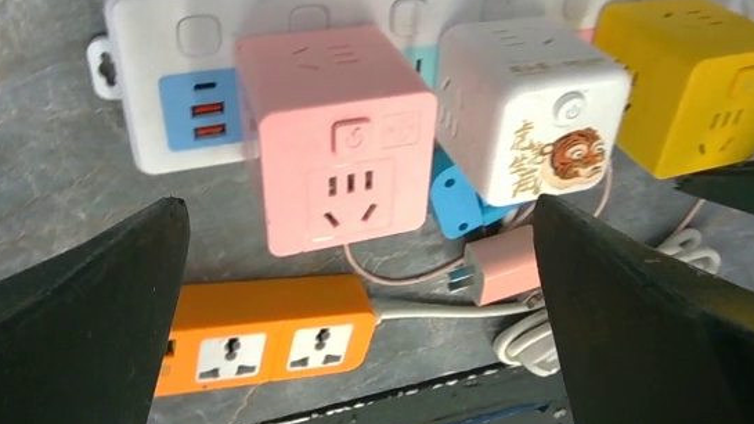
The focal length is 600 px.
For an observer way out past the blue plug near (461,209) and the pink cube-shaped adapter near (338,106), facing the camera, which would be the background object, the pink cube-shaped adapter or the blue plug? the pink cube-shaped adapter
If you counted objects on each side of the photo's vertical midline, which side's count, right or left, would include the power strip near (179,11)? left
To move the power strip toward the middle of the image, do I slide it right or left? right
Measuring the gap starting at the gripper and ending at the blue plug, which direction would the ruler point, from the camera's view, right or left? right
Sweeping the pink cube-shaped adapter farther from the blue plug: fingers go on which side of the pink cube-shaped adapter, right or left, in the camera view? right
Would a camera move just long enough to touch the blue plug be too short to touch the power strip? no
